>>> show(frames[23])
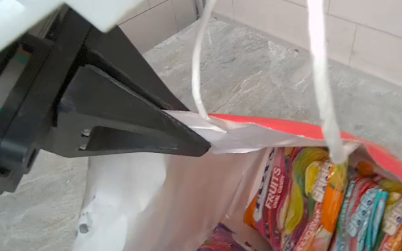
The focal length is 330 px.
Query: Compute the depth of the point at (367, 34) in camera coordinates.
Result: 54.5 cm
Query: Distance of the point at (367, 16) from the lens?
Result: 53.1 cm
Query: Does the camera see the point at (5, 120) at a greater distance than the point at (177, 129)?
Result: no
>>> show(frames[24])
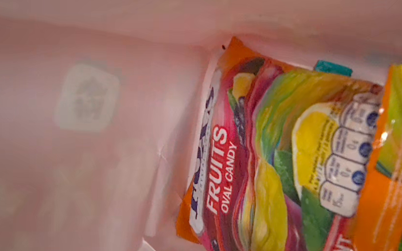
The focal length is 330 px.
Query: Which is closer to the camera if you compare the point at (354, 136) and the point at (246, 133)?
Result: the point at (354, 136)
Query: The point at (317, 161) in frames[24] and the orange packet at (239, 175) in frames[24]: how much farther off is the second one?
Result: 4.8 cm
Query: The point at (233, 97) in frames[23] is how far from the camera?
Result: 57.8 cm
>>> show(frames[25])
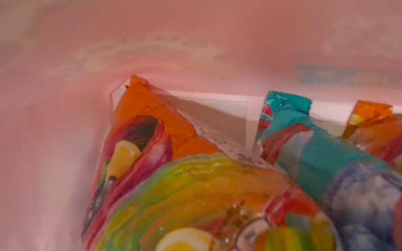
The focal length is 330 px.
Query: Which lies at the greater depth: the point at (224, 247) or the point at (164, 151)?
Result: the point at (164, 151)
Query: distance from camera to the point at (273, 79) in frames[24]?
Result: 12.3 cm
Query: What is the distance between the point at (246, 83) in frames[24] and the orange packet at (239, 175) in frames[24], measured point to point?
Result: 3.8 cm
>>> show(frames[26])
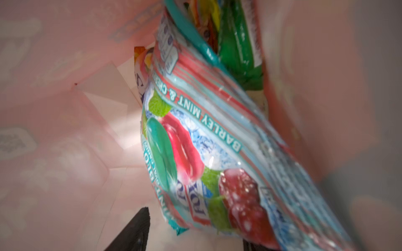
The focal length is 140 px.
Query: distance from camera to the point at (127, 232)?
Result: 7.2 cm
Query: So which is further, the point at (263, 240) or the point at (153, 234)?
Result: the point at (153, 234)
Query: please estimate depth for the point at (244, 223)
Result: 6.4 cm
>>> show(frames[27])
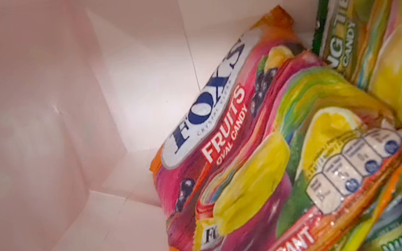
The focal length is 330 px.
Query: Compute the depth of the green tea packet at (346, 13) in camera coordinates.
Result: 14.5 cm
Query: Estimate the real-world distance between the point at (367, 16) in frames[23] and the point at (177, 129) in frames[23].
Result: 49.0 cm
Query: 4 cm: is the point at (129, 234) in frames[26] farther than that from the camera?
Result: yes
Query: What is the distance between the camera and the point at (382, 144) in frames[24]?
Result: 8.3 cm
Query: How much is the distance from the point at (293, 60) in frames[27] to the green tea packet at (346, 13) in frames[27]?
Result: 3.3 cm
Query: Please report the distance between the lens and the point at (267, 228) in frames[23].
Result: 32.3 cm
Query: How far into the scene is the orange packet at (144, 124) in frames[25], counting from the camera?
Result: 15.4 cm
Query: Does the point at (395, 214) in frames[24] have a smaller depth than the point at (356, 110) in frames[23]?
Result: yes
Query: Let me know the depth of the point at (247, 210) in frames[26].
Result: 6.3 cm
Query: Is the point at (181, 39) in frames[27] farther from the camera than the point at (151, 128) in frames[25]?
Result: yes
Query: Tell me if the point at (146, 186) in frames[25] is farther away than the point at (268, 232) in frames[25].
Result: yes
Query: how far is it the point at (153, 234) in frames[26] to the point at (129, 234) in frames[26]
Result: 12.0 cm
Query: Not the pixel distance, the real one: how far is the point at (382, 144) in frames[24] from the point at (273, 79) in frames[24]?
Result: 5.0 cm
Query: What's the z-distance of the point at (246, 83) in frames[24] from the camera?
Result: 13.9 cm
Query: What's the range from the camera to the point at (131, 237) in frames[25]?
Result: 11.2 cm
